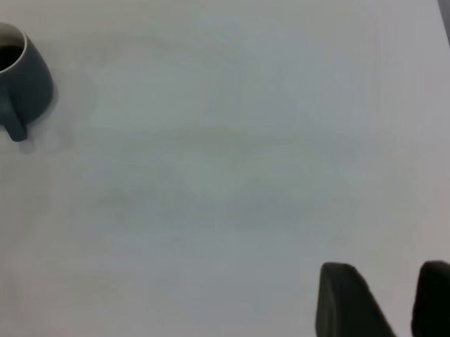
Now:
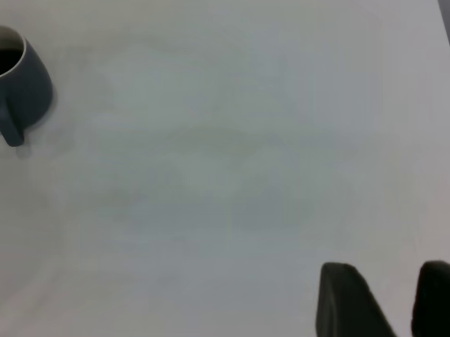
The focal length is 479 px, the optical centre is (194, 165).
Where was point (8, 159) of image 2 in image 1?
[8, 155]
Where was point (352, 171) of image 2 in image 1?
[353, 171]
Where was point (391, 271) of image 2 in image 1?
[390, 271]
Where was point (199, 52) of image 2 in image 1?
[201, 50]
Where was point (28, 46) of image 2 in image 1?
[29, 43]
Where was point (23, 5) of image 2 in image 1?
[24, 1]
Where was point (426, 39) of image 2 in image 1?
[428, 39]
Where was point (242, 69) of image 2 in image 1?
[244, 67]
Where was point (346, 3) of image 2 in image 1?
[349, 3]
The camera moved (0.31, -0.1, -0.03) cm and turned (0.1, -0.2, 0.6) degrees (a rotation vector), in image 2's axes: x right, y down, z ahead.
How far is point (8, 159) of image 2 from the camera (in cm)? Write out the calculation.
Match in image 1: (8, 155)
Lens distortion: small
Corrected for the turn = (8, 155) rotated by (-0.1, 0.2, -0.6) degrees = (10, 158)
Shift in x = 10 − 8 = 2 px, too small to triangulate
Depth by eye ≈ 53.7 cm
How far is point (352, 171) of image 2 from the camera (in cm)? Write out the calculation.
Match in image 1: (353, 171)
Lens distortion: small
Corrected for the turn = (353, 171) rotated by (-0.1, 0.2, -0.6) degrees = (355, 170)
Shift in x = 355 − 352 = 3 px, too small to triangulate
Depth by eye ≈ 53.9 cm
